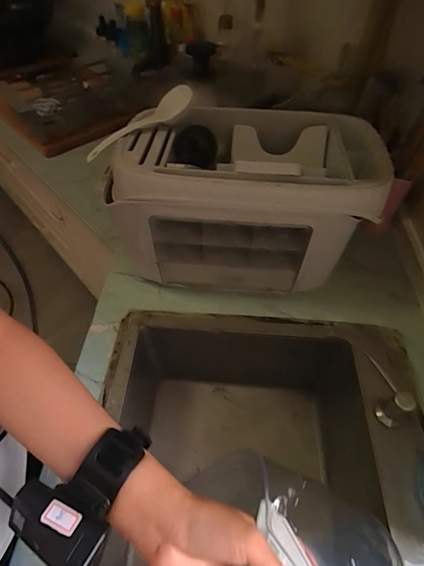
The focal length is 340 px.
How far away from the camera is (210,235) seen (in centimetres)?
50.6

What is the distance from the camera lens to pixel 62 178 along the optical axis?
87.7cm

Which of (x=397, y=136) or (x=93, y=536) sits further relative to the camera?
(x=397, y=136)

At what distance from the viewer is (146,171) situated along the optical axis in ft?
1.481

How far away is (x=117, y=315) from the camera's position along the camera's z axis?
0.595 metres

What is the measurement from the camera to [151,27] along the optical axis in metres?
1.108

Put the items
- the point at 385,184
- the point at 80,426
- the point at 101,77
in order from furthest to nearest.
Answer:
the point at 101,77, the point at 385,184, the point at 80,426

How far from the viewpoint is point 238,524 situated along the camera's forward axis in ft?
0.781

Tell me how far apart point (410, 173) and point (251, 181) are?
15.06 inches

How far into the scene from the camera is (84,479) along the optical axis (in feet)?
0.832

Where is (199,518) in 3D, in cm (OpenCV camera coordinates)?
(-0.9, 16.6, 23.9)

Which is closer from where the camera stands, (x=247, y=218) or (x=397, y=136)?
(x=247, y=218)

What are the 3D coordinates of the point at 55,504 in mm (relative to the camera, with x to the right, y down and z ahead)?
(-107, 151, 233)

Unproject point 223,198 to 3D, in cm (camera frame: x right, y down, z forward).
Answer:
(1.4, -10.8, 43.4)

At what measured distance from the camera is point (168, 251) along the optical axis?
538 millimetres

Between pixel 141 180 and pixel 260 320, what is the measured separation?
30.1cm

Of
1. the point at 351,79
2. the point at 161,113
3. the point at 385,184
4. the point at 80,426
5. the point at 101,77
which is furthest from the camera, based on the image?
the point at 101,77

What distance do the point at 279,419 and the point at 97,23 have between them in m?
1.665

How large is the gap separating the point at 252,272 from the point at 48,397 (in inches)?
14.43

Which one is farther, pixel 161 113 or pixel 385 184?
pixel 161 113

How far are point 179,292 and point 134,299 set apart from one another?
0.084 m

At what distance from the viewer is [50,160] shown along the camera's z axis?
2.920 feet

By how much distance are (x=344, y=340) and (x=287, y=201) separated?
0.270 meters
